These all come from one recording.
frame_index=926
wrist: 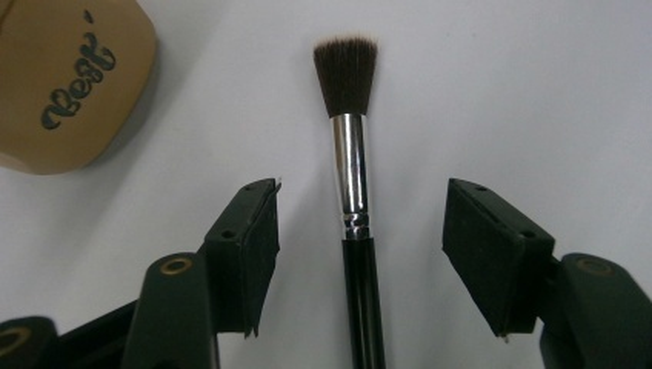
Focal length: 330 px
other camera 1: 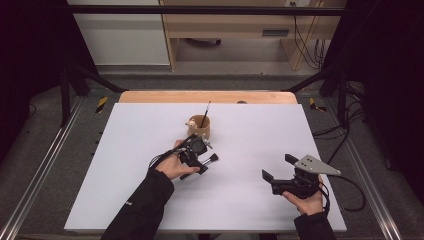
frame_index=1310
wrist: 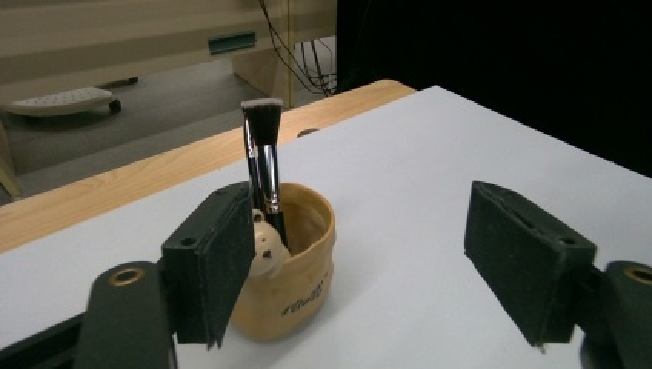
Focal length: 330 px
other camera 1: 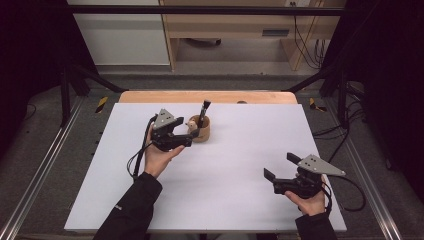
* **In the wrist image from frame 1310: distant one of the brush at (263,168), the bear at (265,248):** The brush.
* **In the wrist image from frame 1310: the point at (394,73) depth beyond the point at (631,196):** 119.7 centimeters.
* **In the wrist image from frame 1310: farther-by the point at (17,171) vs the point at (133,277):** 121.9 centimeters.
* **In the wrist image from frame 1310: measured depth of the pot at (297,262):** 19.0 centimeters.
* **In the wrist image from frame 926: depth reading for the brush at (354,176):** 12.3 centimeters.
